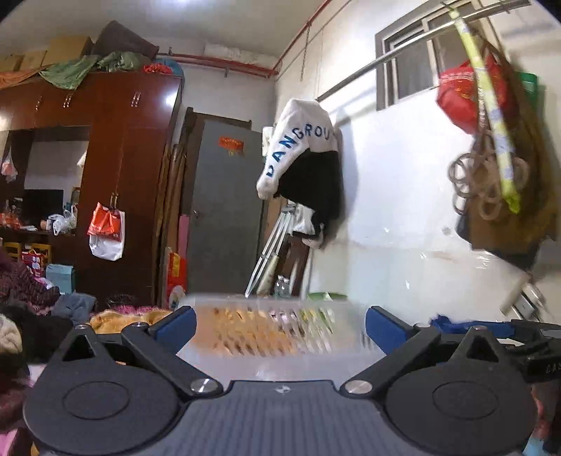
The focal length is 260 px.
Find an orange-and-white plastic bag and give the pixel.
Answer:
(107, 231)

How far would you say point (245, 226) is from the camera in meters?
2.711

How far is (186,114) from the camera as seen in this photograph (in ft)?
8.221

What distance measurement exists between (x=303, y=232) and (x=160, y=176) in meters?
1.437

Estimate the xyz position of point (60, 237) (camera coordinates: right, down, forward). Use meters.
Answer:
(-1.976, -0.103, 1.732)

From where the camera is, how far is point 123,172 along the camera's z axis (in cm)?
191.6

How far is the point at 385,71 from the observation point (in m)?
1.109

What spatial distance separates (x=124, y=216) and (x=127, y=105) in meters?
1.042

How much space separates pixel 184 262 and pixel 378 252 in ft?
6.156

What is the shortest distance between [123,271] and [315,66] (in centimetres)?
242.0

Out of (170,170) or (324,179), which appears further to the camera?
(170,170)

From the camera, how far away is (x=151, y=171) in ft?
6.624

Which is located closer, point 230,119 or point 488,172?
point 488,172

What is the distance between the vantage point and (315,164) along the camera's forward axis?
134.7cm

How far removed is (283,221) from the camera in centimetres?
193.7

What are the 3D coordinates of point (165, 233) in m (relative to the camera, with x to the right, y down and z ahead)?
(-1.121, -0.156, 2.375)

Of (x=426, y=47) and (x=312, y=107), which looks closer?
(x=426, y=47)

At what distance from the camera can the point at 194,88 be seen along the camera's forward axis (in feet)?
8.189
